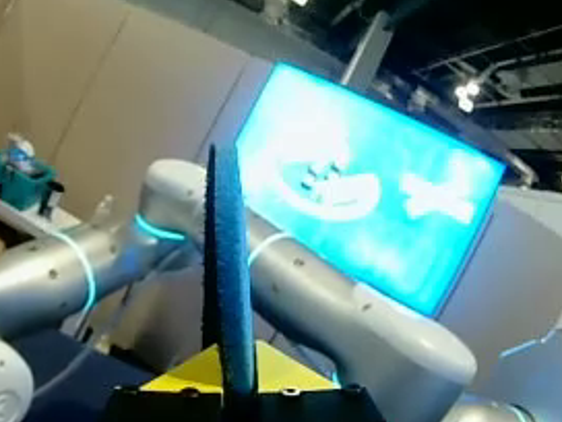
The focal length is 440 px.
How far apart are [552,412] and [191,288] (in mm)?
2027

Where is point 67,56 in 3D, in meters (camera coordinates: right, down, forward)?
(-1.255, -0.897, 2.240)

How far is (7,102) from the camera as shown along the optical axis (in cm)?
223.8

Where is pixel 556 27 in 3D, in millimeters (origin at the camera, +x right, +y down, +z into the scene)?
(4079, -2523, 5019)

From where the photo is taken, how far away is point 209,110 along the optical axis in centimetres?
226.1

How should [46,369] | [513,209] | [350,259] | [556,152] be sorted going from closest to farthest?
[46,369] < [350,259] < [513,209] < [556,152]

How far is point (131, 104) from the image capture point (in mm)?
2260

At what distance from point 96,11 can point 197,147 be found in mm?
1062

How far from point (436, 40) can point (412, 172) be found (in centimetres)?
640.4

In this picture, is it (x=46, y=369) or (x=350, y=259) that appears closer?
(x=46, y=369)

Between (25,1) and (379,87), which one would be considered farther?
(379,87)

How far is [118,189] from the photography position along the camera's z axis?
228.0 centimetres

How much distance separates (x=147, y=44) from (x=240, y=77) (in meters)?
0.574

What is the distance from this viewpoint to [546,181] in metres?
8.131

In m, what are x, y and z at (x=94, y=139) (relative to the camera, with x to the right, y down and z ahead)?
(-1.045, -0.390, 2.269)

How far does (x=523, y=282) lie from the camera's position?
2.207m

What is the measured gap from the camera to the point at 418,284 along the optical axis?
1.600m

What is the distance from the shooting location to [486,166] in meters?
1.525

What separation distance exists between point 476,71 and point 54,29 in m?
7.132

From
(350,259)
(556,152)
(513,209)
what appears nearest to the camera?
(350,259)

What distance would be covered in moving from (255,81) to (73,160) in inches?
44.12

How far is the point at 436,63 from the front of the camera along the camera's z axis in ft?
24.269
